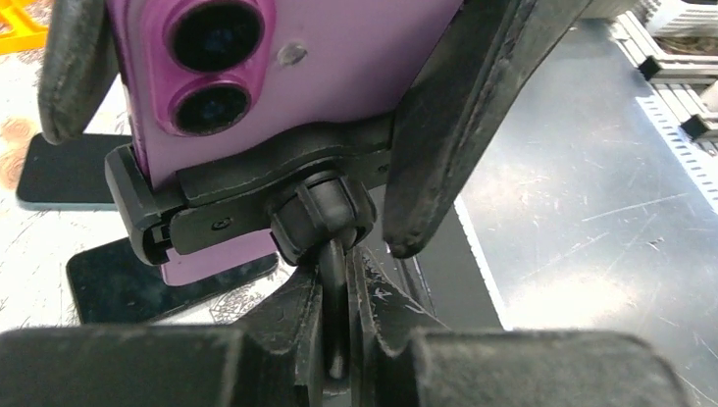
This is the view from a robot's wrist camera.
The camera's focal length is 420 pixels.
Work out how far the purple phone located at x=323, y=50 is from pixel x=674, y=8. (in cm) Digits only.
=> 100.7
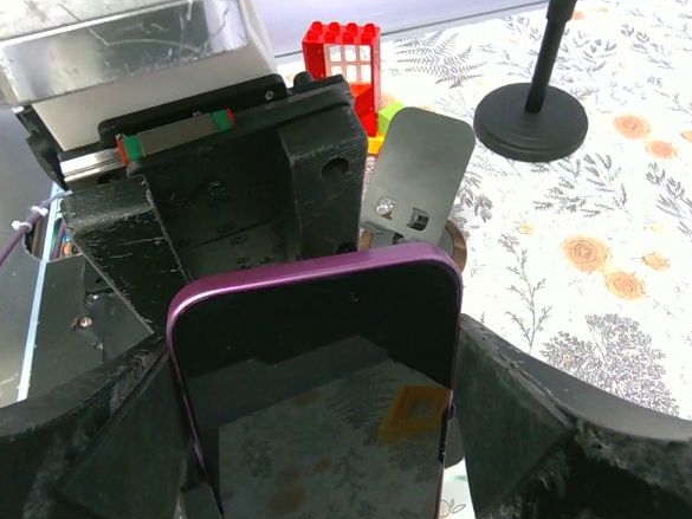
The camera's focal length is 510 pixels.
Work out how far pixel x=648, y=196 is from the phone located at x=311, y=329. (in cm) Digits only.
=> 45.9
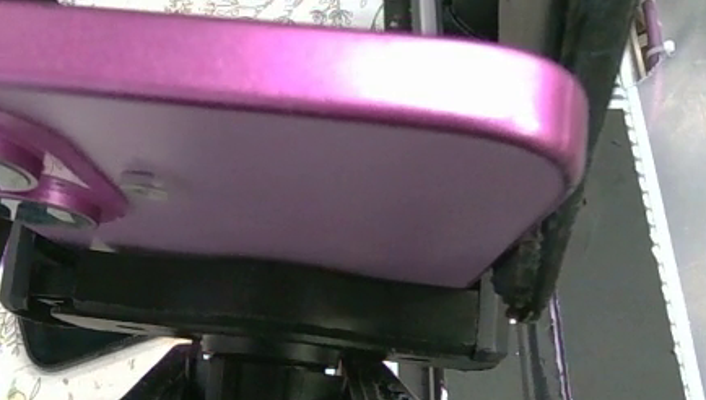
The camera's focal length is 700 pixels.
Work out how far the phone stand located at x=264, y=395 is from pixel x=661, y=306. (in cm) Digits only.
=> 31.0
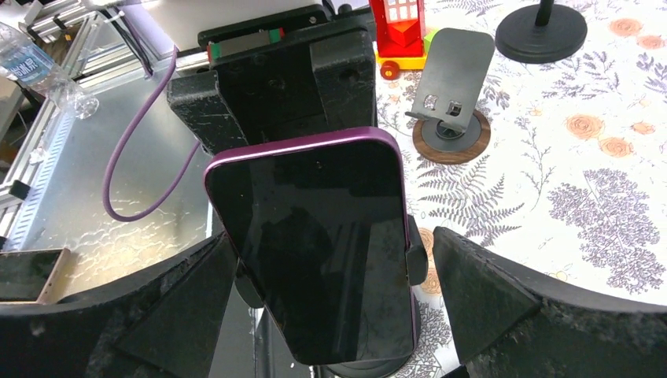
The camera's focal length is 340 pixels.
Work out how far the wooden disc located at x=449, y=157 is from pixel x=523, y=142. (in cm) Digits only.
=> 8.7
